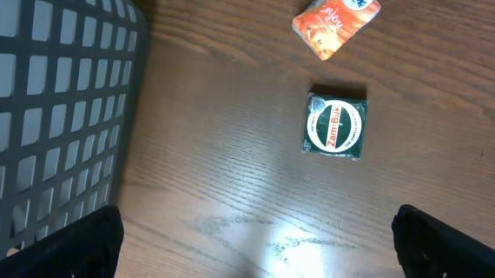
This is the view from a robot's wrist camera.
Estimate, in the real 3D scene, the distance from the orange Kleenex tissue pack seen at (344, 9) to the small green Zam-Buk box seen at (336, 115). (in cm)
10.5 cm
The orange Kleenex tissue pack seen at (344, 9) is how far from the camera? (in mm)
270 mm
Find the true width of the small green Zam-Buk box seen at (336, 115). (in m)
0.060 m
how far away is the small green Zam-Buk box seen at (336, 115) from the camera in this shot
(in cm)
29.4 cm
